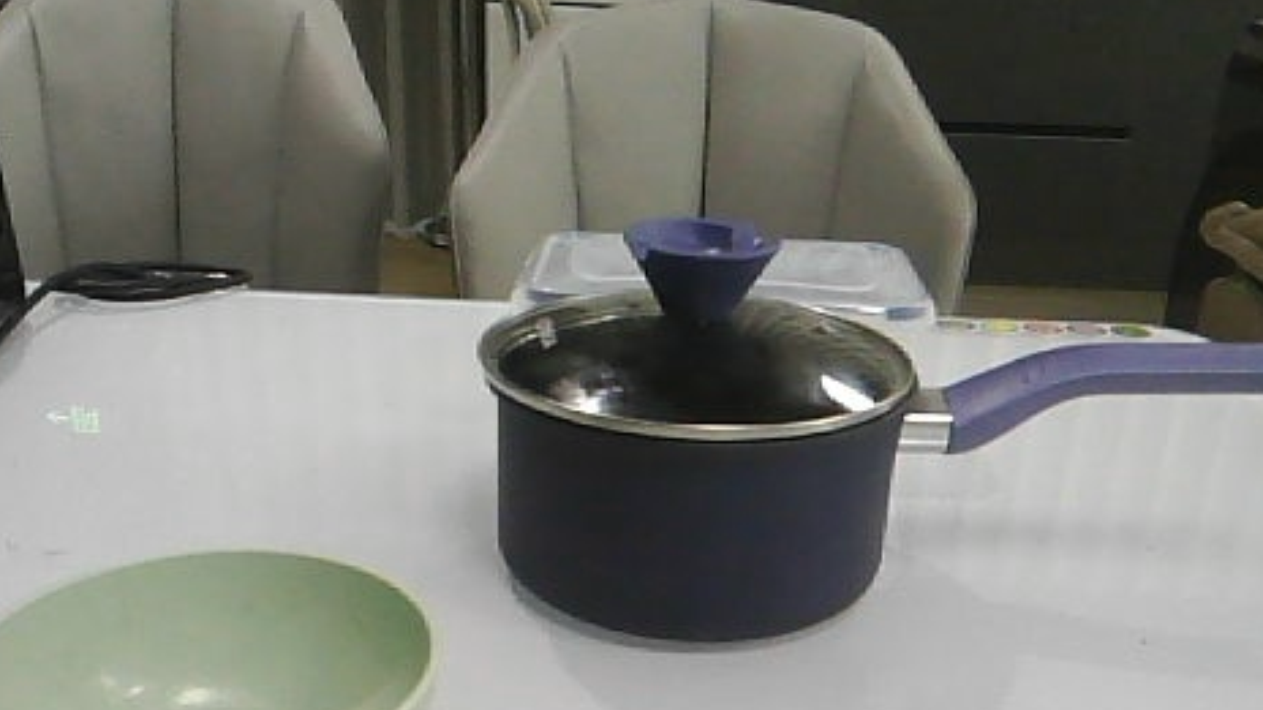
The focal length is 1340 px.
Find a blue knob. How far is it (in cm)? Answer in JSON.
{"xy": [703, 251], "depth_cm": 49.8}
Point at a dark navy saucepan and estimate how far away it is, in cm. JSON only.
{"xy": [703, 515], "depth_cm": 47.2}
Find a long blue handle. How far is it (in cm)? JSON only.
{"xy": [1150, 376], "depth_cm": 50.6}
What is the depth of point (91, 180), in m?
1.534
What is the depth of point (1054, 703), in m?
0.476
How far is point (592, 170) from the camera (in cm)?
131.9
